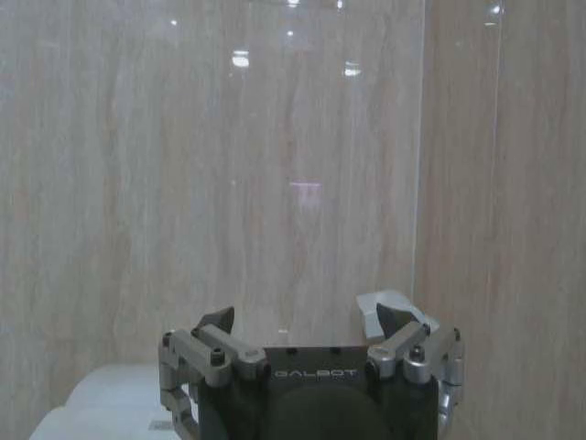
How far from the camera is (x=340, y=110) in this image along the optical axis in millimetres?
696

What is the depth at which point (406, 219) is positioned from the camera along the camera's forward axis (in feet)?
2.284

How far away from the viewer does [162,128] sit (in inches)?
26.50

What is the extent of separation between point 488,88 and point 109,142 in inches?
29.69

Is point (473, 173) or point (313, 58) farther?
point (313, 58)

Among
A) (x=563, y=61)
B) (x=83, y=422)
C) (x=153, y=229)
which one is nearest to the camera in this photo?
(x=563, y=61)

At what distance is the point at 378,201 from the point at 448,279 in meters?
0.210

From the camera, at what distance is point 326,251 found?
683mm

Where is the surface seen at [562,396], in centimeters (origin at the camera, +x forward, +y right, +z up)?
(31.4, 28.8, -13.9)

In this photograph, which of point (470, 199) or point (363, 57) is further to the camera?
point (363, 57)

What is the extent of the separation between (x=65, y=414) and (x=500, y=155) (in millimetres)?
759

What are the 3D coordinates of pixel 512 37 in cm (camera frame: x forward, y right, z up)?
(41.7, 31.0, 19.9)

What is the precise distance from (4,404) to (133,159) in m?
0.489

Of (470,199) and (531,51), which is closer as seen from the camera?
(531,51)

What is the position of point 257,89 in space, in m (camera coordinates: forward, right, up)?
(0.687, -0.086, 0.234)

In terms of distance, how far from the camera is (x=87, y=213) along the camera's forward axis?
660mm

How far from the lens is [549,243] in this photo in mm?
339

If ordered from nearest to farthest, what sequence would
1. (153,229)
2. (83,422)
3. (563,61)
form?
(563,61)
(83,422)
(153,229)

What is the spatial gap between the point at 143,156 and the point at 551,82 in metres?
0.725

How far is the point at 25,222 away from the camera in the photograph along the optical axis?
654mm

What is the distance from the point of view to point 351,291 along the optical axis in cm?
68.4

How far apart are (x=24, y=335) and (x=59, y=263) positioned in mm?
140

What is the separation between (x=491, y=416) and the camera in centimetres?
41.2
